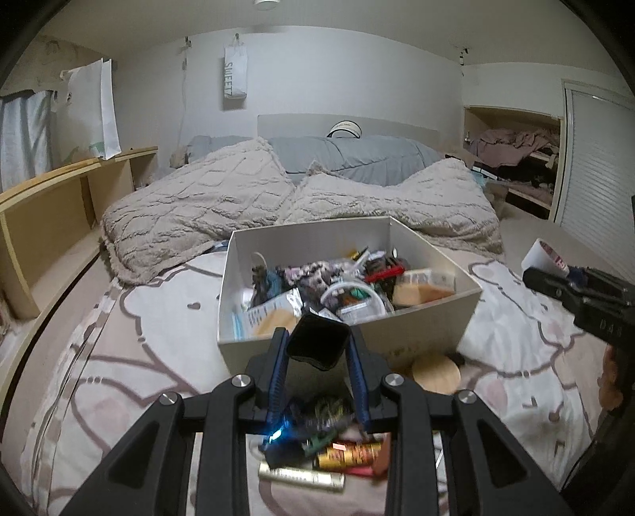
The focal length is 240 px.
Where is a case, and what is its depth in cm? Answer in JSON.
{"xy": [317, 341], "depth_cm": 11.2}
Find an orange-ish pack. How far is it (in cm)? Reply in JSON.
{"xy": [424, 286], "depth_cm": 29.1}
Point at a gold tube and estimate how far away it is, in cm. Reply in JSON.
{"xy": [301, 476], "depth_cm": 16.6}
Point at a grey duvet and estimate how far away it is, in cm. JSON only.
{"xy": [349, 158], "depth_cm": 93.6}
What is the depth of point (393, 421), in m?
0.063
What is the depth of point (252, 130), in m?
1.078
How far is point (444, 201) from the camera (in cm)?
63.3
